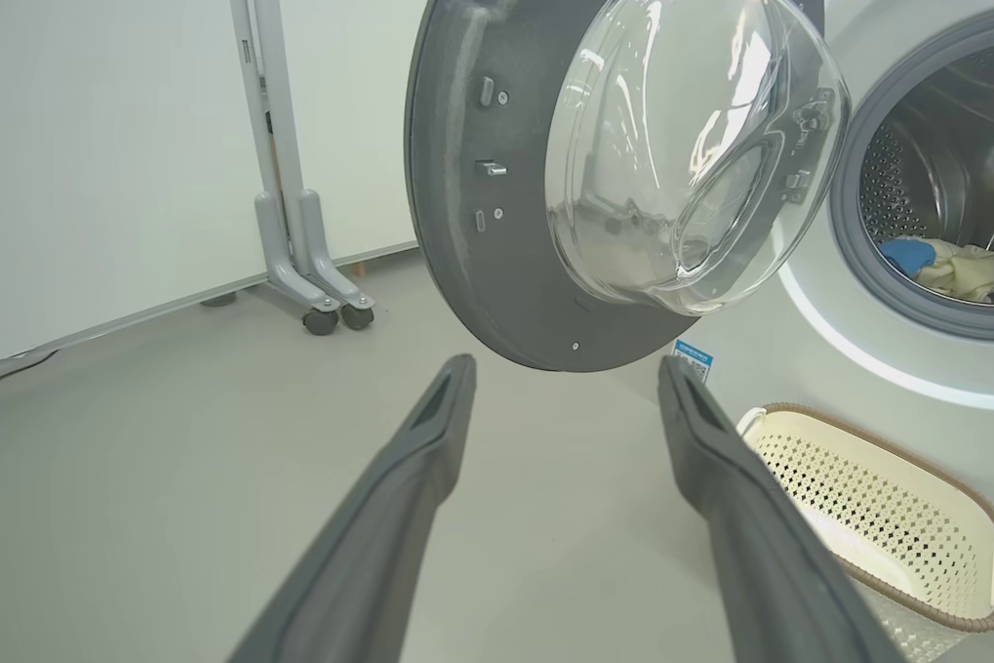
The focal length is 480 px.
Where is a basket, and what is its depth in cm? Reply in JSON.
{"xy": [914, 532], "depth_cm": 60.1}
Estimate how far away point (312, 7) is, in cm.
81.2
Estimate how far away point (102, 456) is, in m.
0.648
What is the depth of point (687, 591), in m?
0.565
